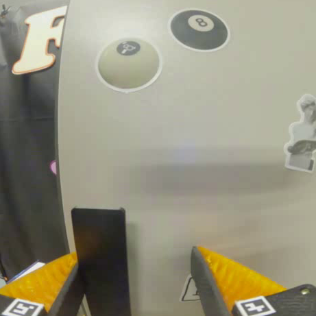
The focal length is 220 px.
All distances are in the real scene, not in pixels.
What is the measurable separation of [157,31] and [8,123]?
65.8 cm

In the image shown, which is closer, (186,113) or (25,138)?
(186,113)

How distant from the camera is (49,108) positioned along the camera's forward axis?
578mm

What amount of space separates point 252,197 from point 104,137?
108 millimetres

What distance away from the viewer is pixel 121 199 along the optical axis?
0.139 meters

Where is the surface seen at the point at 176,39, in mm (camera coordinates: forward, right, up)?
(138, 14, 95)

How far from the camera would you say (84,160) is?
0.137 m

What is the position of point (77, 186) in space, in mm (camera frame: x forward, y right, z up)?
(138, -52, -21)

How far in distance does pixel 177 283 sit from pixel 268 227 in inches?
3.27

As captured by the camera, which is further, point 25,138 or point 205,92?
point 25,138

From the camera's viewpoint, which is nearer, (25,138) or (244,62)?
(244,62)

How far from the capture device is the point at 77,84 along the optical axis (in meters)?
0.136

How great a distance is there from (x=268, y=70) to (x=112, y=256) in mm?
176

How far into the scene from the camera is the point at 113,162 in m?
0.138

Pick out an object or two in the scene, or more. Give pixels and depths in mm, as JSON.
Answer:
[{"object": "black handle", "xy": [102, 272], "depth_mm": 110}, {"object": "cabinet door", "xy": [235, 182], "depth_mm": 142}]

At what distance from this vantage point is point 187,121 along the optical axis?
5.50 inches

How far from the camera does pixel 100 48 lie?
136mm

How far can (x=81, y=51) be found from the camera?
13.5 cm
